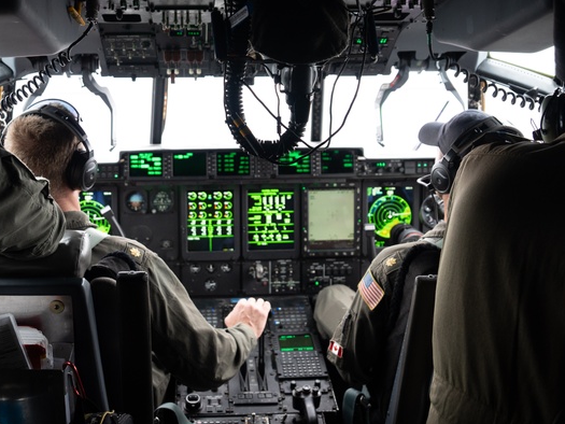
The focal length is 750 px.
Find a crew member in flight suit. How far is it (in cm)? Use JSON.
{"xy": [166, 292], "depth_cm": 156.8}
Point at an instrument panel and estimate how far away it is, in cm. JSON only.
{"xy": [259, 213], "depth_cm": 275.1}
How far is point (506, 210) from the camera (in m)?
1.162
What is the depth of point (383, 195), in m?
2.777
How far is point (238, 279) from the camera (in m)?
2.781
